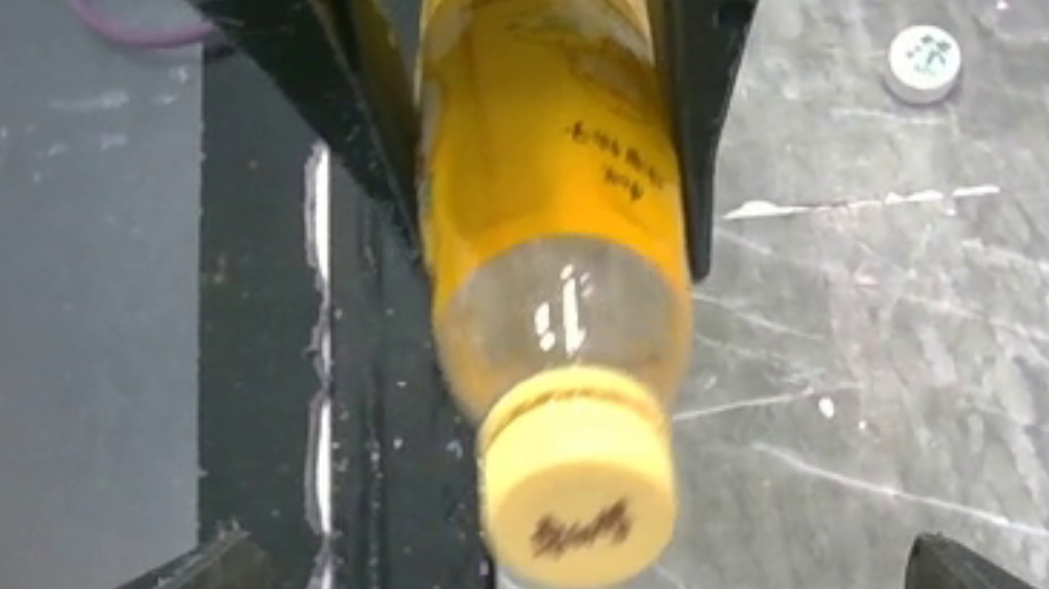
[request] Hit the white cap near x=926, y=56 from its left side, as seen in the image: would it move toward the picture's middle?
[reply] no
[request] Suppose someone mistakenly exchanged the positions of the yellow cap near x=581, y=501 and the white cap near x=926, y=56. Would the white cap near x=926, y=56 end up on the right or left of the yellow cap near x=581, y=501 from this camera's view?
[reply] left
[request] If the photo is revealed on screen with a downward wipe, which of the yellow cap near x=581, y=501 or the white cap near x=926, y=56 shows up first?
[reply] the white cap
